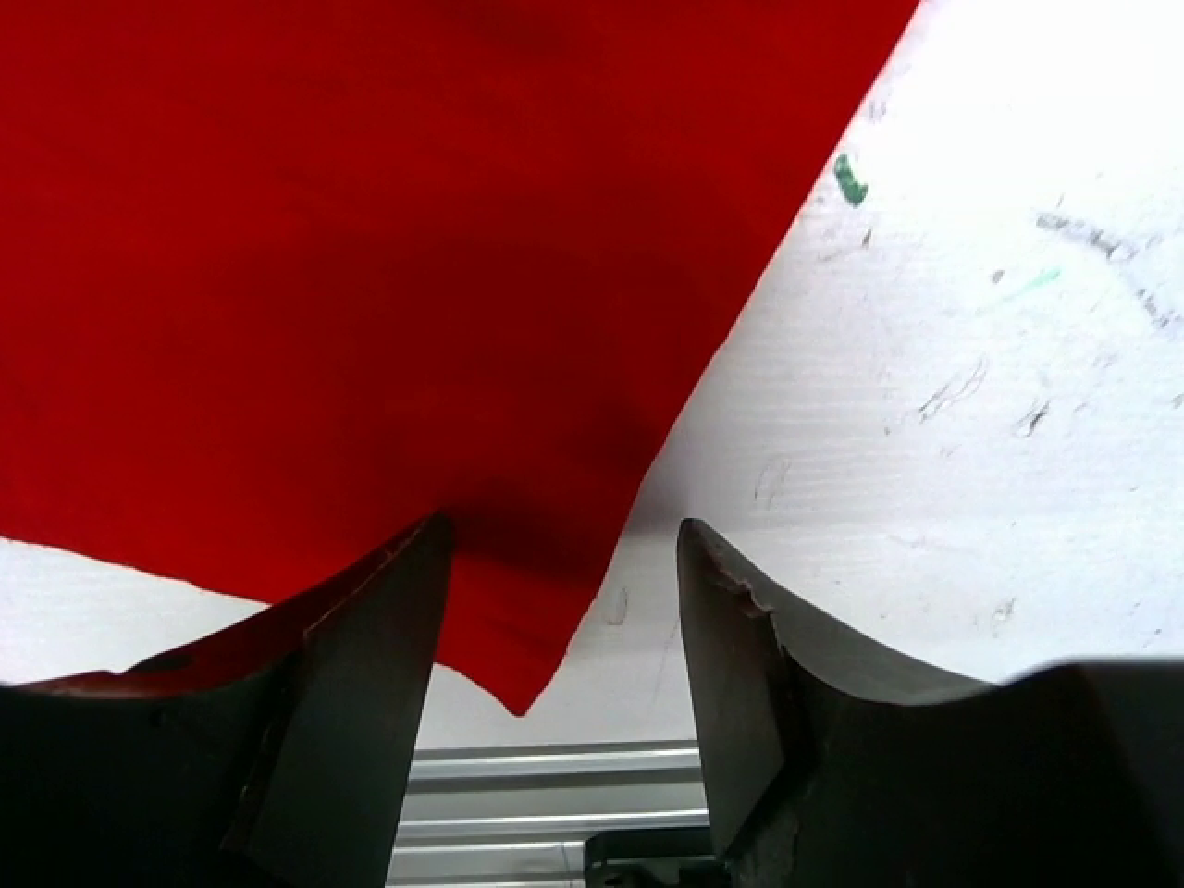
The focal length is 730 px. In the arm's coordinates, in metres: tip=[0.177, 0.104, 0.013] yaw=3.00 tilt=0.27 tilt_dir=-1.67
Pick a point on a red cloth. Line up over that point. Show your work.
Red cloth: pixel (356, 267)
Going straight down, the gripper lands at: (562, 524)
Gap right in the image ≈ -0.033 m
Gap up in the image ≈ 0.056 m
Image right, in the arm's axes = (cos(yaw), sin(yaw)) = (cos(3.00), sin(3.00)) = (-0.990, 0.141)
Image up, in the arm's axes = (-sin(yaw), cos(yaw)) = (-0.141, -0.990)
Move = gap right · image right + gap up · image up = -0.033 · (-0.990, 0.141) + 0.056 · (-0.141, -0.990) = (0.025, -0.060) m
New position = tip + move = (0.177, 0.104) + (0.025, -0.060) = (0.202, 0.044) m
Length of the move = √(0.025² + (-0.060)²) = 0.065 m
Lined up already (within 0.02 m)? 0.065 ≥ 0.02, so no
